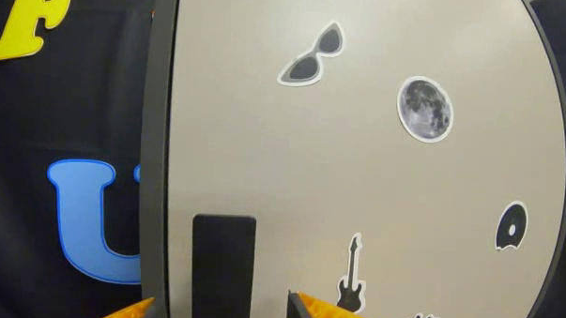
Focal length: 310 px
> Estimate the camera's range to the surface at (188, 106).
Options: 16.6 centimetres | 4.4 centimetres | 2.3 centimetres | 8.6 centimetres
16.6 centimetres
> How far from the camera would you say the surface at (167, 10) is?
Options: 24.7 centimetres | 35.7 centimetres | 17.1 centimetres | 51.7 centimetres
17.1 centimetres
> what's the real distance the surface at (47, 265) to the surface at (253, 238)
Options: 123.4 centimetres | 64.0 centimetres
64.0 centimetres
> Which is more close to camera, the surface at (328, 68) or the surface at (76, 217)?
Options: the surface at (76, 217) | the surface at (328, 68)
the surface at (328, 68)
> The surface at (167, 10) and the surface at (188, 106): distance?
Options: 12.0 centimetres | 17.7 centimetres | 26.1 centimetres | 8.1 centimetres
8.1 centimetres
> In this picture, how far from the camera is the surface at (253, 238)?
Options: 8.1 centimetres | 16.2 centimetres | 32.4 centimetres
16.2 centimetres
